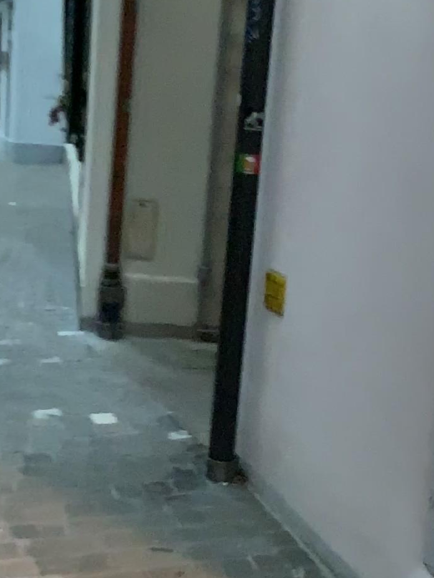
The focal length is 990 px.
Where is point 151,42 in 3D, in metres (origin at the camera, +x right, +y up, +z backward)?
(-0.32, 1.20, -4.76)

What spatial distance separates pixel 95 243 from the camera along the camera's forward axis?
194 inches

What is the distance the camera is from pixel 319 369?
112 inches

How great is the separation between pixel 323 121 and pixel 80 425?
1542 millimetres

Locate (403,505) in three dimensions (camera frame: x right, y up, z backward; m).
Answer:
(0.45, -0.52, -2.41)

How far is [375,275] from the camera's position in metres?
2.55

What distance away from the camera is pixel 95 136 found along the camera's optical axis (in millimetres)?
4804

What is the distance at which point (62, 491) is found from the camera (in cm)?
313

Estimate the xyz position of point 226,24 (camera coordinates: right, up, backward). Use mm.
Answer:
(43, 1296, -4789)

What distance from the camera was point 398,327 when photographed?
8.02 ft

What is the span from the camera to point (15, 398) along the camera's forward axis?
3934 millimetres

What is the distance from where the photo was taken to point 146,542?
2.84 metres

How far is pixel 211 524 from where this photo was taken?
9.82 ft
